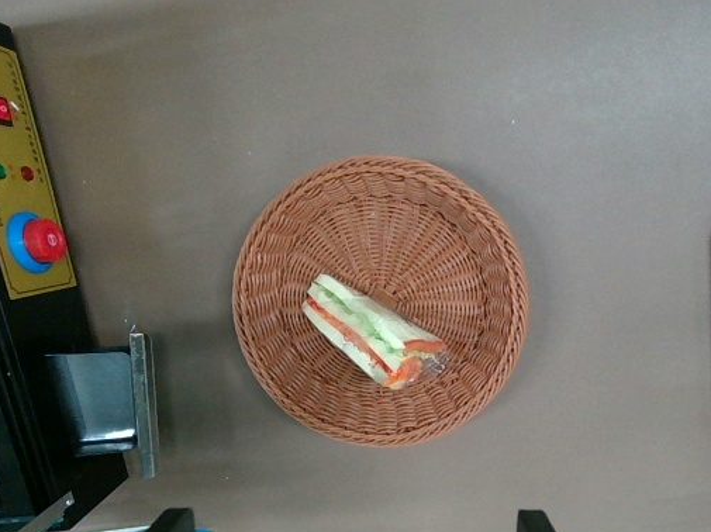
Can you estimate how wide the basket actually is? Measure in inches. -> 11.4
I want to know how far the sandwich @ (372, 335) is from the basket @ (286, 280). Measure in inches. -> 5.4
